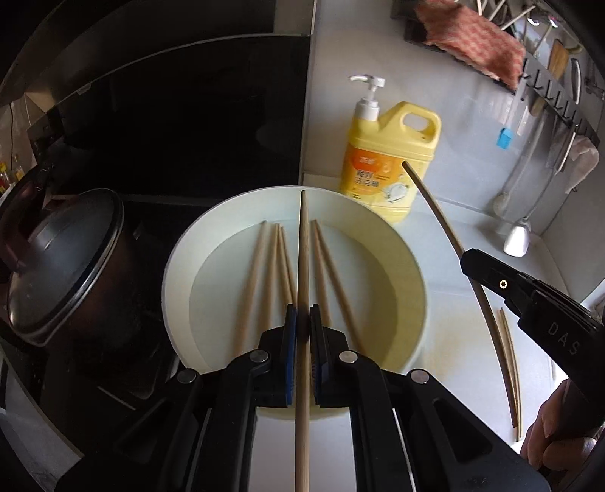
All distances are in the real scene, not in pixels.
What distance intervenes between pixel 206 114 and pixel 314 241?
0.255 m

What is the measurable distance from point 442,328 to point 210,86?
0.474 metres

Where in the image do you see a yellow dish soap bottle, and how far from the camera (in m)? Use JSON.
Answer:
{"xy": [389, 166], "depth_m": 0.314}

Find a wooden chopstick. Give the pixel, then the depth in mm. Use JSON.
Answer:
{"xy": [302, 257], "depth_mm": 161}

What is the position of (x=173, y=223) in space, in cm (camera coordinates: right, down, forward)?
(-23.5, -5.4, 37.5)

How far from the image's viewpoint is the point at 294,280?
11.34 inches

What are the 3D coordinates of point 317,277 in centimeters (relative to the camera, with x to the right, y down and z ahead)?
(1.9, 3.1, 29.5)

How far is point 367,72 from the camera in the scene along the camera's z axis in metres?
0.278

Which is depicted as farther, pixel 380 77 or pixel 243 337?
pixel 380 77

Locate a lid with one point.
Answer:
(56, 265)

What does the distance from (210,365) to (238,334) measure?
0.155 feet

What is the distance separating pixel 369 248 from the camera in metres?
0.333

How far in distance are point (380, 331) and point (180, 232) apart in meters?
0.347

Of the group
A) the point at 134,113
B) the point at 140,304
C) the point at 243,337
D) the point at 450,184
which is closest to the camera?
the point at 140,304

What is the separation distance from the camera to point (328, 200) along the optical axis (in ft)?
1.088

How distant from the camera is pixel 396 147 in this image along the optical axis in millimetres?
288

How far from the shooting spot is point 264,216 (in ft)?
1.128

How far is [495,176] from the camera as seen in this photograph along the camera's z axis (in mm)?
361

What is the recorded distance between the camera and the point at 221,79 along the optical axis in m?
0.241

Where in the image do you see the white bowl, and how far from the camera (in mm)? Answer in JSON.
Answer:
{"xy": [177, 265], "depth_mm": 238}

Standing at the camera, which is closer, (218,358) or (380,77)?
(218,358)
